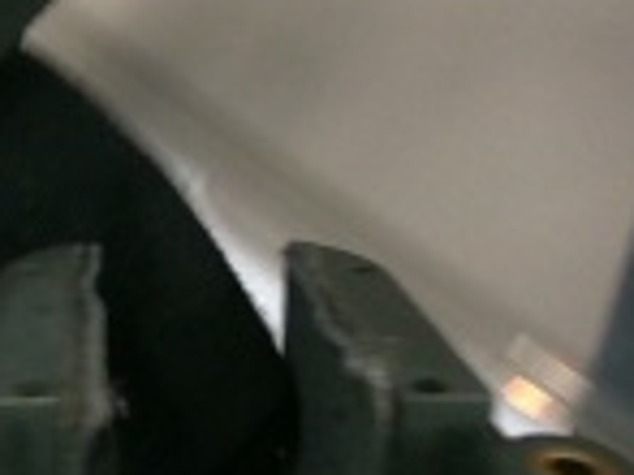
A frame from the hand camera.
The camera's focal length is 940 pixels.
**Tell me which of the point at (360, 174) and the point at (109, 300) is more distant from the lens. Reply in plain English.**
Out of the point at (360, 174) and the point at (109, 300), the one further from the camera is the point at (360, 174).

**Measure how far the point at (347, 382) and the point at (618, 131) are from each other. Round it. Reply in plain English.**
As the crow flies, the point at (347, 382) to the point at (618, 131) is 17 cm.

**Find the depth of the point at (528, 19). Round it. Reply in plain English.**
The camera's distance to the point at (528, 19) comes out to 24 cm.

**The point at (109, 300) and the point at (360, 174): distance? Round it. Reply in plain English.**
The point at (109, 300) and the point at (360, 174) sit about 10 cm from each other.

**How distant is the point at (528, 19) from the point at (424, 205)? Round it. Reply in plain English.**
In the real scene, the point at (424, 205) and the point at (528, 19) are separated by 7 cm, point to point.

**Let me know how far beyond the point at (347, 382) the point at (536, 127) sits along the viewing direction. Round it. Reply in plain English.**
From the viewpoint, the point at (536, 127) is farther than the point at (347, 382) by approximately 14 cm.

**Depth ordering question: the point at (424, 205) in front of the point at (618, 131) relative to the camera?**
Yes

